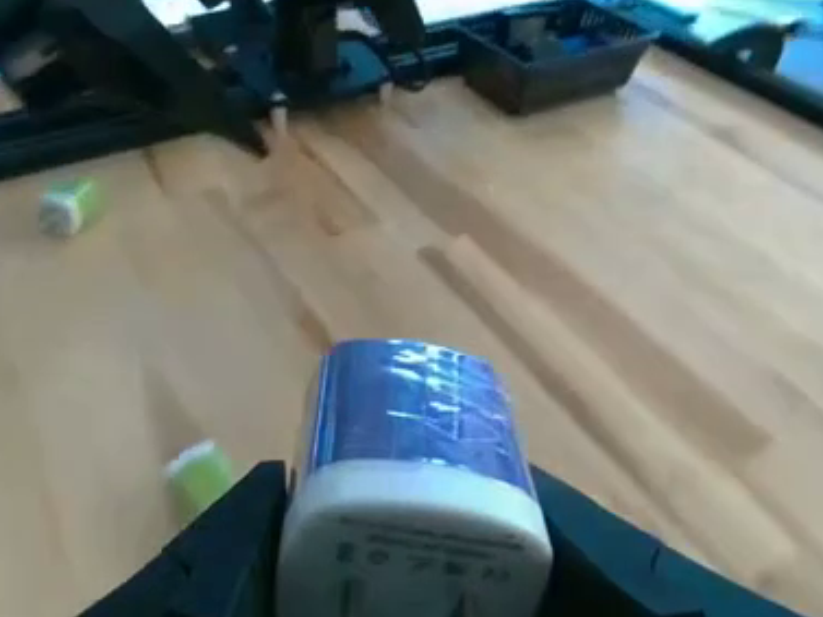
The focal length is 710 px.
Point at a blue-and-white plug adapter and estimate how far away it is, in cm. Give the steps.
Position in the image: (413, 570)
Endpoints: (285, 527), (548, 573)
Apparent size = √((548 − 285)² + (573 − 527)²) = 267 px
Actual size ≈ 2.9 cm
Distance from the camera = focal length × actual size / apparent size = 710 × 2.9 / 267 = 7.7 cm
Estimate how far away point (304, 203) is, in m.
0.530
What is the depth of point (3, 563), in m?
0.327
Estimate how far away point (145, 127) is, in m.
0.582
